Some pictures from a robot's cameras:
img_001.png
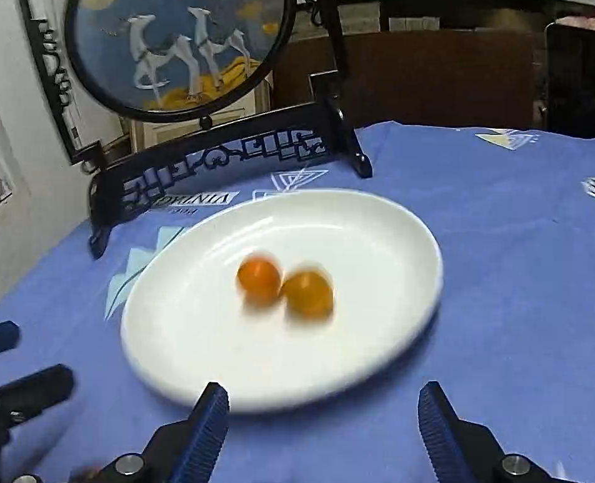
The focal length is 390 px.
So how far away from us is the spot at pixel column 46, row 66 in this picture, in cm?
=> 40.6
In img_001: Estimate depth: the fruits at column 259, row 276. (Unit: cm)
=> 30.2
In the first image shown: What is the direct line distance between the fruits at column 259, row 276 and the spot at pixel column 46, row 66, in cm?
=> 43.2
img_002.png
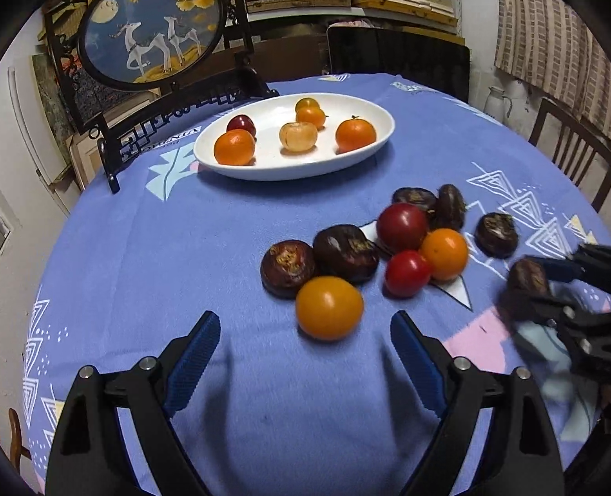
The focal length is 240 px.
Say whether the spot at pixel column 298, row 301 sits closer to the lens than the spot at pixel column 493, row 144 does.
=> yes
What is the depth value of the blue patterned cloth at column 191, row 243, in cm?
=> 20.0
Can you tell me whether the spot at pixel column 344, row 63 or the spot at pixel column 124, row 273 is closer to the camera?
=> spot at pixel column 124, row 273
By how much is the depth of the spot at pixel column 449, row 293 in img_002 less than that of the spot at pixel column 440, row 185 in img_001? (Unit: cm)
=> 29.0
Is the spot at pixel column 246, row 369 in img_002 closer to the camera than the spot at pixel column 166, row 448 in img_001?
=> no
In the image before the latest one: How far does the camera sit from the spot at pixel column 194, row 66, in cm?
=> 46.1
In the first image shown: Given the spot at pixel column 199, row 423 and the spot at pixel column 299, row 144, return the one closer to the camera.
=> spot at pixel column 199, row 423
